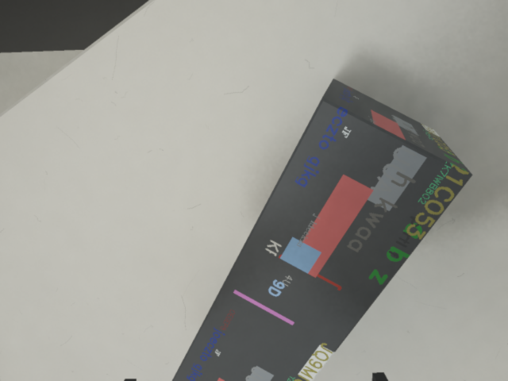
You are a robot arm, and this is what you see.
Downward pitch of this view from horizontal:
65 deg
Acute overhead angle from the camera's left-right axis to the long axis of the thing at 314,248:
65 deg
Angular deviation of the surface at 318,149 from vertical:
90 deg
